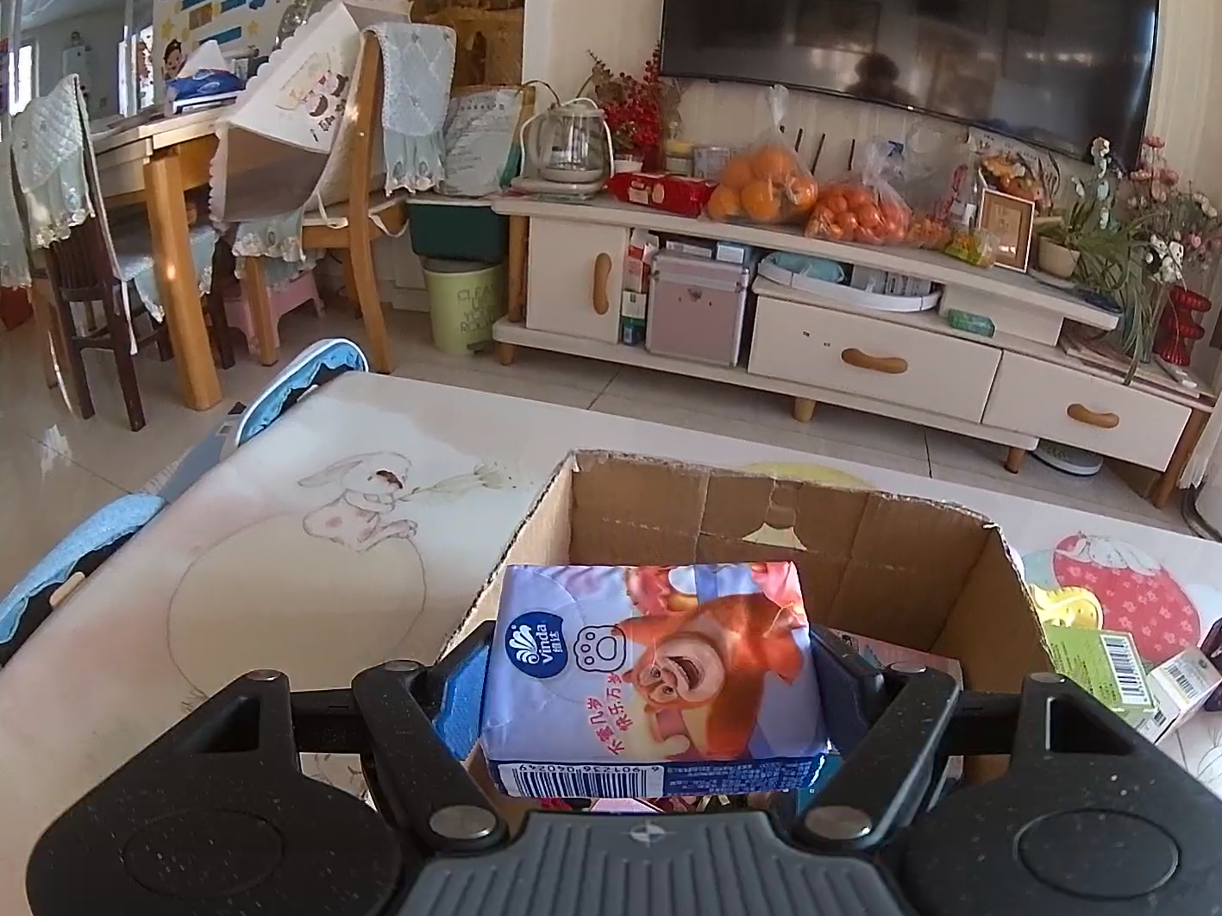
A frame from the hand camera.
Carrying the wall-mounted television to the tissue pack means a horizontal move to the left in the frame.
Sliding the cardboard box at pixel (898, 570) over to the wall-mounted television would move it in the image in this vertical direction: up.
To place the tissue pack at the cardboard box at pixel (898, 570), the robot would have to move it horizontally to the right in the image.
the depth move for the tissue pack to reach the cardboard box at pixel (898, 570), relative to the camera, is farther
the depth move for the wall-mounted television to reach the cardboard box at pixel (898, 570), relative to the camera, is closer
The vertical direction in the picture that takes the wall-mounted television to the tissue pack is down.
